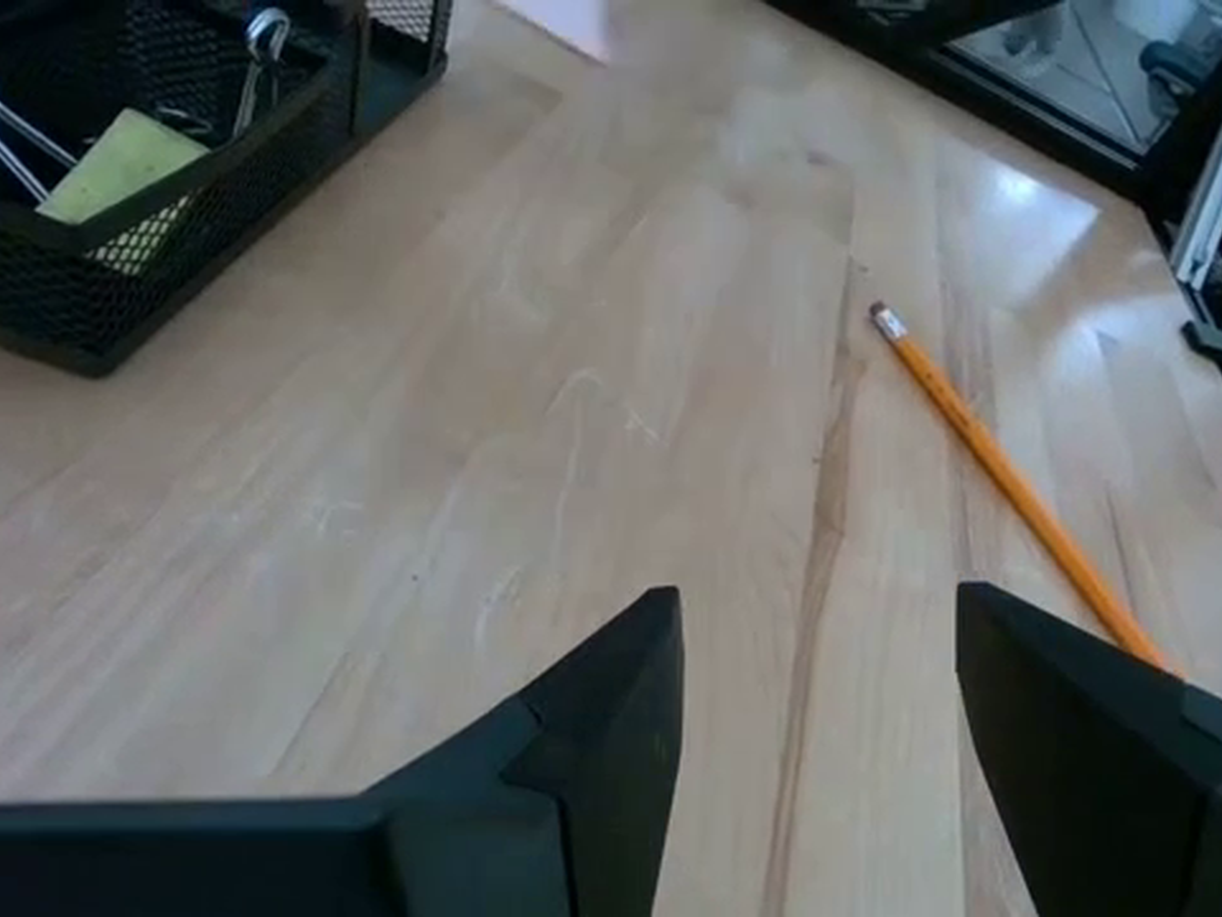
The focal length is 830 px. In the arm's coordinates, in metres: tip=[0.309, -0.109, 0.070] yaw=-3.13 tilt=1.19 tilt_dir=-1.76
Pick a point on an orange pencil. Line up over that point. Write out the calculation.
Orange pencil: pixel (1113, 612)
Going straight down, the gripper lands at: (614, 821)
Offset right in the image ≈ 0.154 m
Offset up in the image ≈ 0.089 m
Image right, in the arm's axes = (cos(yaw), sin(yaw)) = (cos(-3.13), sin(-3.13)) = (-1.000, -0.012)
Image up, in the arm's axes = (-sin(yaw), cos(yaw)) = (0.012, -1.000)
Move = offset right * image right + offset up * image up = 0.154 * (-1.000, -0.012) + 0.089 * (0.012, -1.000) = (-0.153, -0.091) m
New position = tip + move = (0.309, -0.109) + (-0.153, -0.091) = (0.156, -0.200) m
Length of the move = sqrt((-0.153)^2 + (-0.091)^2) = 0.178 m
Lined up already (within 0.02 m)? 0.178 >= 0.02, so no
